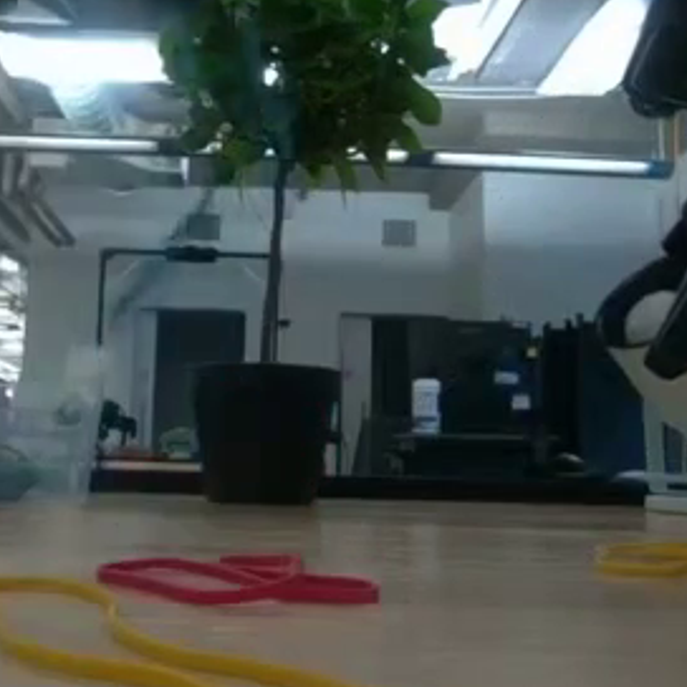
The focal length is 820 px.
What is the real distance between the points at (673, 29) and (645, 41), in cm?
1.0
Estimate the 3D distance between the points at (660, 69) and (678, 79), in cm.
0.8
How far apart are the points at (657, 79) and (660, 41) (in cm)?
2.1
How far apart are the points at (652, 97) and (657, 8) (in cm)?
4.2
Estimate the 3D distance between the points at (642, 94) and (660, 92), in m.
0.006
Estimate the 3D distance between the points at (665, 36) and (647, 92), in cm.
3.2
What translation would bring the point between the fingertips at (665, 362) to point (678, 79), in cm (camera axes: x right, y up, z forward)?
1.9, 10.2, 3.0
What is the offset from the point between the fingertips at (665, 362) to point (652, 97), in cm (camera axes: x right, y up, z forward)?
1.6, 9.9, 4.2
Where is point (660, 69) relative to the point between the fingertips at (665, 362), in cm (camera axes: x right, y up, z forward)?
1.3, 10.5, 2.9
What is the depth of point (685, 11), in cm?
26.5
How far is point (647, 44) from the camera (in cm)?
29.2
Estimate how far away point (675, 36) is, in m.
0.276
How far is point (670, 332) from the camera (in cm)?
25.6
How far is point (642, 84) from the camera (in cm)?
30.6
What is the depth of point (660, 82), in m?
0.300
